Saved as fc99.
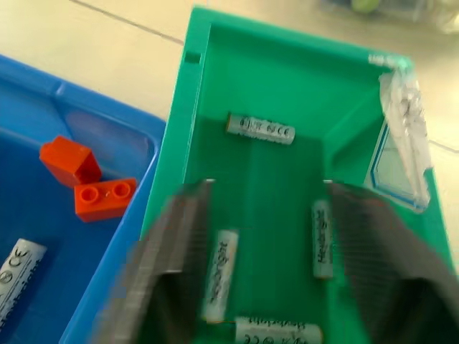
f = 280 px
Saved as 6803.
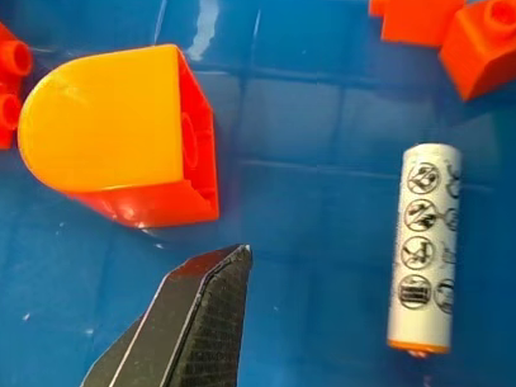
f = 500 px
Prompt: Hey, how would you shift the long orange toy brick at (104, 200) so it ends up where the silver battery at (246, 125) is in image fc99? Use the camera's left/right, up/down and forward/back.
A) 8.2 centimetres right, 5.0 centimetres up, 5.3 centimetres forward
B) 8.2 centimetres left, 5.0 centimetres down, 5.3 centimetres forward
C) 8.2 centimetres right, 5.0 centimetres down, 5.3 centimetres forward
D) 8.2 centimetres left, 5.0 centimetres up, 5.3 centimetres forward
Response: A

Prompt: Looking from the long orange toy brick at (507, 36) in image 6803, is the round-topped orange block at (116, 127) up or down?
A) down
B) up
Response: A

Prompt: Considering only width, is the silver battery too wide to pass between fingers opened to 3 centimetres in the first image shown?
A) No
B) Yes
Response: A

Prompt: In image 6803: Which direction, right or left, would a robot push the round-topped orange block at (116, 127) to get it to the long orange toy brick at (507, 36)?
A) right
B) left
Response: A

